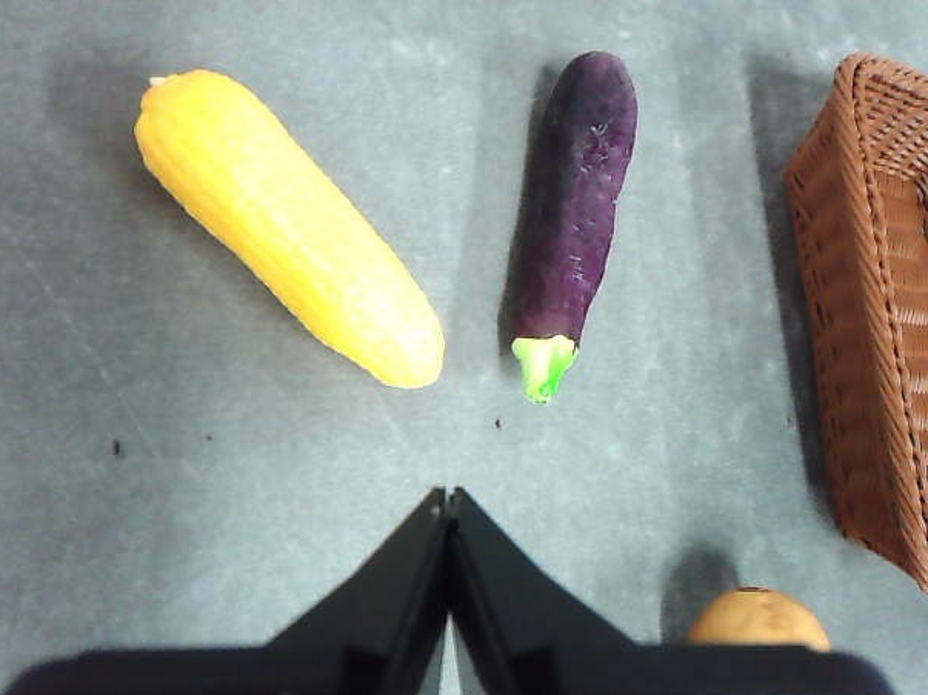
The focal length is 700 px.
If the robot picked up the yellow corn cob, it would carry it to the eggplant by moving it to the right in the frame.
In this picture, the yellow corn cob is positioned, with respect to the brown wicker basket at (857, 169), to the left.
Distance to the camera of the brown wicker basket at (857, 169), compared with the yellow corn cob: farther.
